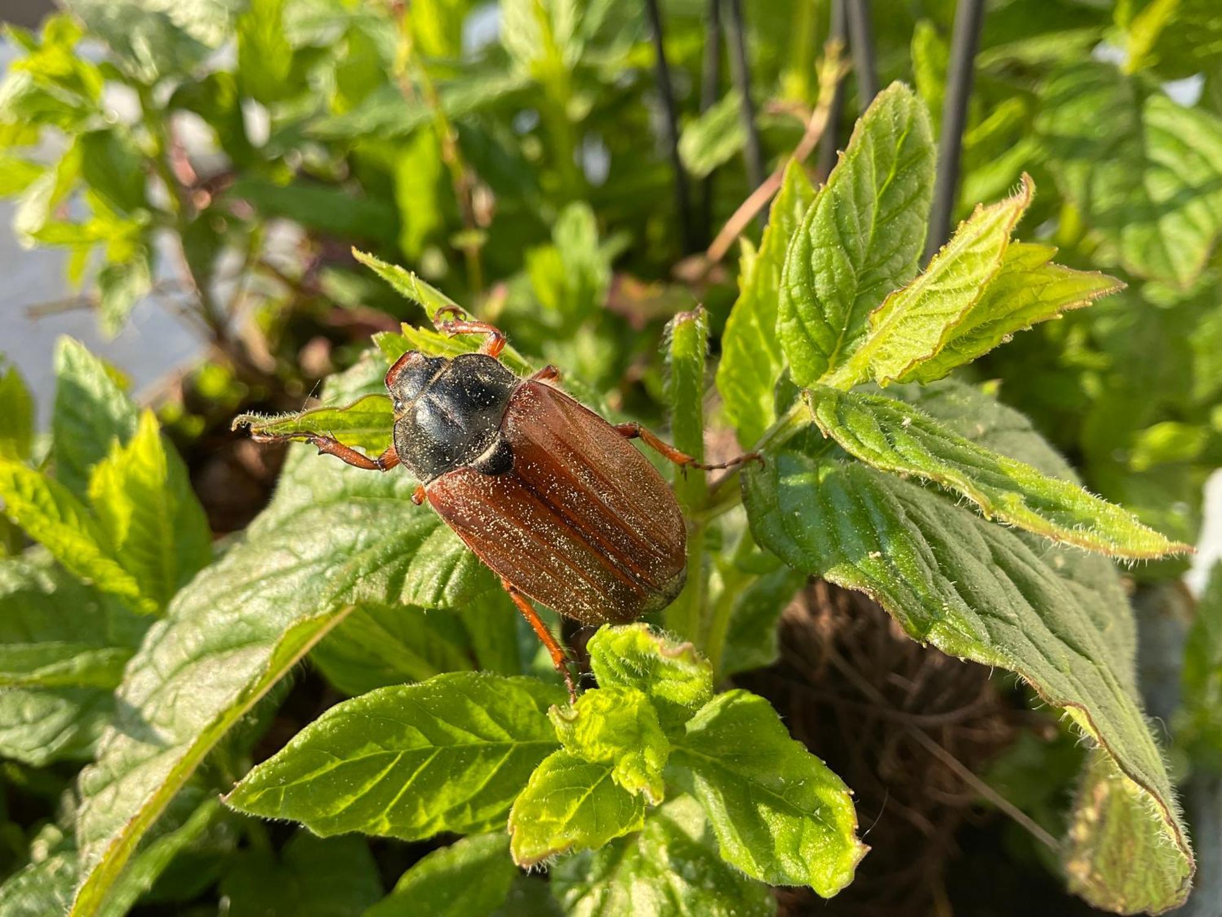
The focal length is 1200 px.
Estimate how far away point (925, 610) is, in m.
0.086
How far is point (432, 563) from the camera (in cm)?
9.9
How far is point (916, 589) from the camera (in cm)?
8.7
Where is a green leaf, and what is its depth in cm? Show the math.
Position in the image: (979, 473)
Endpoints: (803, 396), (1184, 550)
Size in pixels = √((1184 - 803)² + (550 - 396)²) = 411 px
Real size ≈ 2.9 cm
Depth = focal length × real size / size in pixels = 1200 × 2.9 / 411 = 8.5 cm
